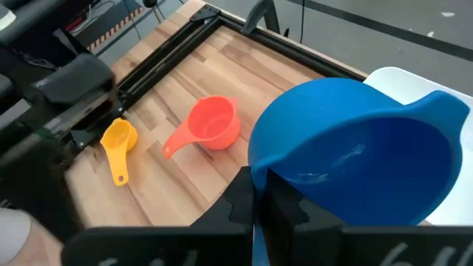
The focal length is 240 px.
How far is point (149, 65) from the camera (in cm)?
57.2
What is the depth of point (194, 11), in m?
0.635
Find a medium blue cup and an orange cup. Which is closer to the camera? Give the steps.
Medium blue cup: at (363, 150), depth ≈ 14.0 cm
Orange cup: at (211, 125), depth ≈ 42.4 cm
Compare the depths: 14.0 < 42.4
Closer: medium blue cup
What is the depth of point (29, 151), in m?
0.113
